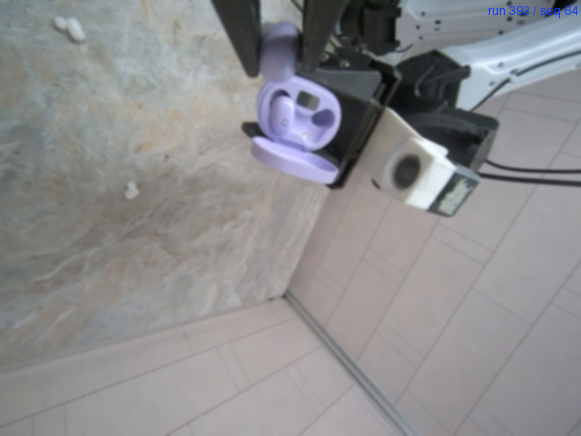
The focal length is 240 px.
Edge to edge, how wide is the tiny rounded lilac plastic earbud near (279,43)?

13mm

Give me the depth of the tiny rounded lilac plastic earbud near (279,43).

79mm

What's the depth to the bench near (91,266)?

424mm

